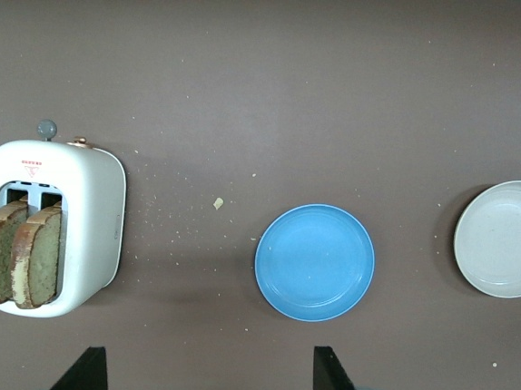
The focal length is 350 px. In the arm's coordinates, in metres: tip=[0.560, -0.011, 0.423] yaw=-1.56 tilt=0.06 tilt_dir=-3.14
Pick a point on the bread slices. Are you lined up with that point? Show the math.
Bread slices: at (16, 253)
Going straight down, the gripper lands at: (227, 221)
Offset right in the image ≈ -0.211 m
Offset up in the image ≈ 0.005 m, after correcting for the viewing angle (in raw pixels, the point is below the landing spot)
Image right, in the arm's axes = (cos(yaw), sin(yaw)) = (cos(-1.56), sin(-1.56)) = (0.011, -1.000)
Image up, in the arm's axes = (-sin(yaw), cos(yaw)) = (1.000, 0.011)
Move = offset right × image right + offset up × image up = -0.211 × (0.011, -1.000) + 0.005 × (1.000, 0.011) = (0.003, 0.211) m
New position = tip + move = (0.560, -0.011) + (0.003, 0.211) = (0.563, 0.200) m
Length of the move = √(0.003² + 0.211²) = 0.211 m
Lined up (within 0.02 m)? 0.211 ≥ 0.02, so no
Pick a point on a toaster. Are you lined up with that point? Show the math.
Toaster: at (76, 218)
Going straight down, the gripper lands at: (227, 221)
Offset right in the image ≈ -0.180 m
Offset up in the image ≈ 0.032 m
Image right, in the arm's axes = (cos(yaw), sin(yaw)) = (cos(-1.56), sin(-1.56)) = (0.011, -1.000)
Image up, in the arm's axes = (-sin(yaw), cos(yaw)) = (1.000, 0.011)
Move = offset right × image right + offset up × image up = -0.180 × (0.011, -1.000) + 0.032 × (1.000, 0.011) = (0.030, 0.180) m
New position = tip + move = (0.560, -0.011) + (0.030, 0.180) = (0.590, 0.169) m
Length of the move = √(0.030² + 0.180²) = 0.182 m
Lined up (within 0.02 m)? 0.182 ≥ 0.02, so no
